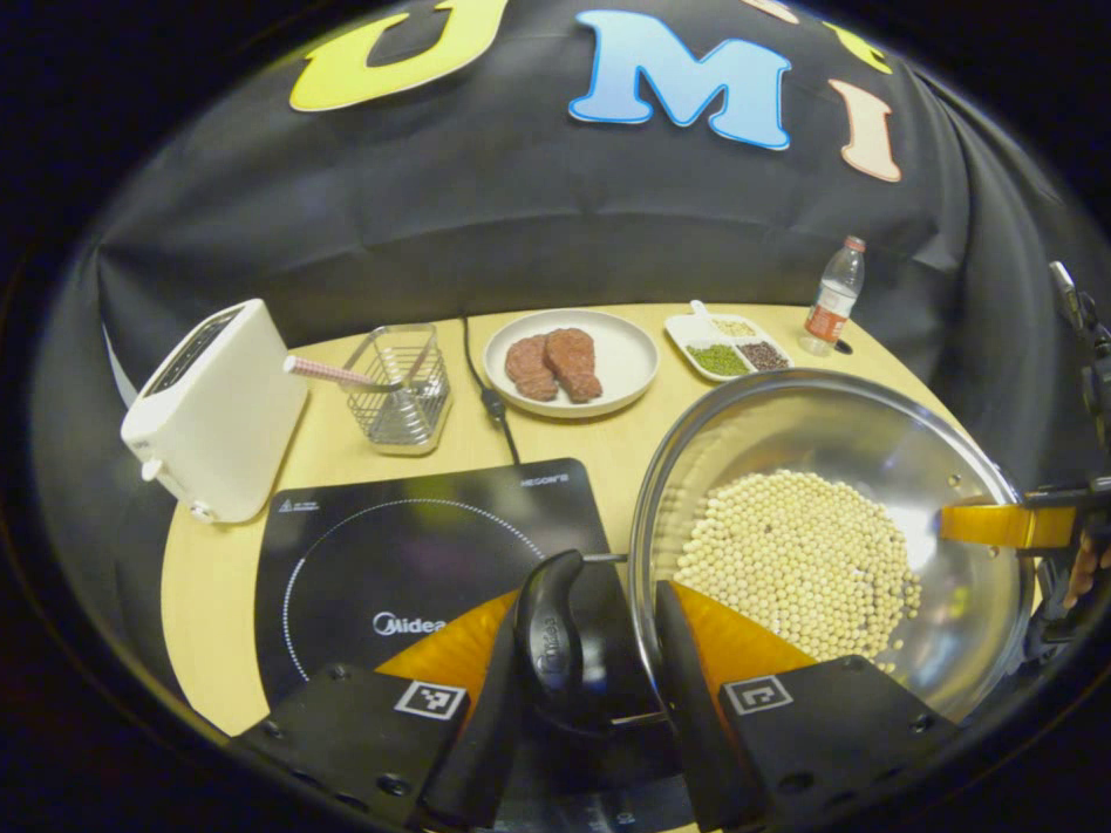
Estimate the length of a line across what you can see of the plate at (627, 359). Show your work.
Physical size ≈ 21.2 cm
Opposite edges: (484, 363), (658, 363)
Size in pixels = 658 − 484 = 174 px
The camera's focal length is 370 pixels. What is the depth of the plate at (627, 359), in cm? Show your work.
Distance from the camera = focal length × physical size ÷ size in pixels = 370 × 21.2 ÷ 174 = 45.1 cm
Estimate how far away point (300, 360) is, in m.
0.224
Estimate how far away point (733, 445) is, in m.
0.205
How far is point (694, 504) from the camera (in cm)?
19.3
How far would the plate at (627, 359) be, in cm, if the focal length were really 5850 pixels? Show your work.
Distance from the camera = focal length × physical size ÷ size in pixels = 5850 × 21.2 ÷ 174 = 712.8 cm
